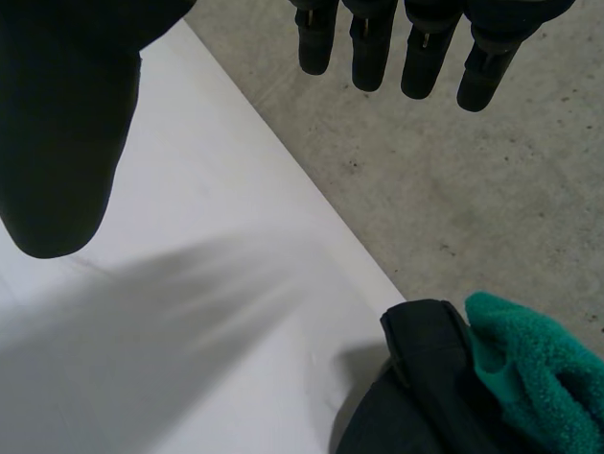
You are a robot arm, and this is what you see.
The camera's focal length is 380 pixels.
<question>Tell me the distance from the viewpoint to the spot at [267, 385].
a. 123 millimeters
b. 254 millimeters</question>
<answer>b. 254 millimeters</answer>
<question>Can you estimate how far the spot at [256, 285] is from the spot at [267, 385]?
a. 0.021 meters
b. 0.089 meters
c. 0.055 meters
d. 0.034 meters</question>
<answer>b. 0.089 meters</answer>
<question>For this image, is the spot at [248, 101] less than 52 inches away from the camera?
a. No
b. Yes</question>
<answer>b. Yes</answer>
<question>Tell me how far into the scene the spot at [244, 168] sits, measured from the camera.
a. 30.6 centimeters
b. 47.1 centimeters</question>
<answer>b. 47.1 centimeters</answer>
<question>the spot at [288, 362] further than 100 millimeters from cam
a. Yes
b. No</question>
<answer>a. Yes</answer>
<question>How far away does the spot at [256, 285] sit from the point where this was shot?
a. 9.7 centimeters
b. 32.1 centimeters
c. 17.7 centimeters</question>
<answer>b. 32.1 centimeters</answer>
